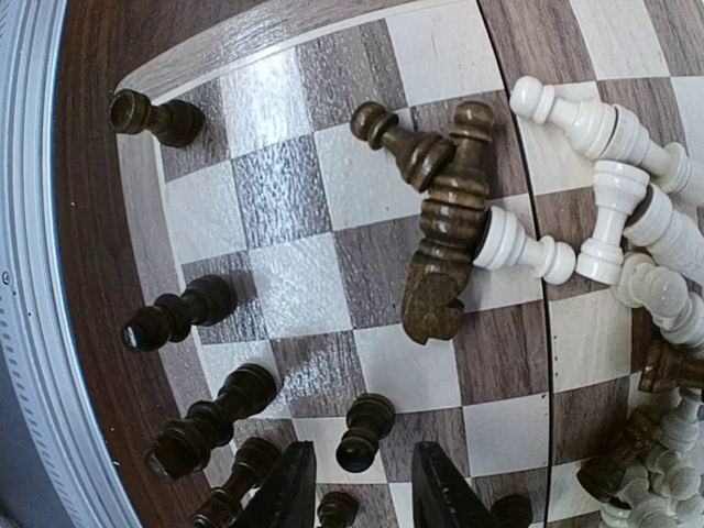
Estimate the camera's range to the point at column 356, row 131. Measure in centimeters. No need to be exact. About 10 centimeters.
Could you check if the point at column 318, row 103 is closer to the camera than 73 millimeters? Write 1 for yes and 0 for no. 0
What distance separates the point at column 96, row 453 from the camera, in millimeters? About 200 millimeters.
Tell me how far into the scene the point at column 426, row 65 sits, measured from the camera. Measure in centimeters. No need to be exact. About 10 centimeters.
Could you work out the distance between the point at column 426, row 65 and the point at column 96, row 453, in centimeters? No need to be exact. About 30 centimeters.
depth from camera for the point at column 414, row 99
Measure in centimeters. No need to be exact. About 10 centimeters.
